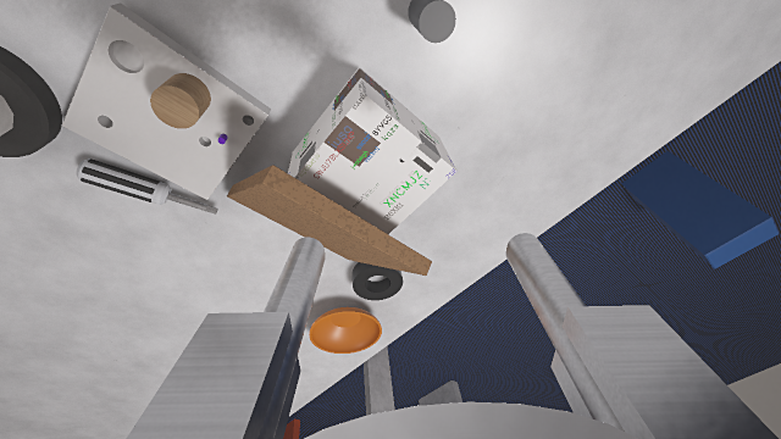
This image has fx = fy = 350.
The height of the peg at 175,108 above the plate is 0.03 meters.
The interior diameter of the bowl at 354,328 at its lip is 0.09 meters.
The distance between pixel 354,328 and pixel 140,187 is 0.32 meters.
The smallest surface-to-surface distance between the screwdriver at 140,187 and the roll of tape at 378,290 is 0.17 meters.
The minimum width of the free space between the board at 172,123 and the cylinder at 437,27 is 0.14 meters.
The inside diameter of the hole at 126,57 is 0.02 meters.
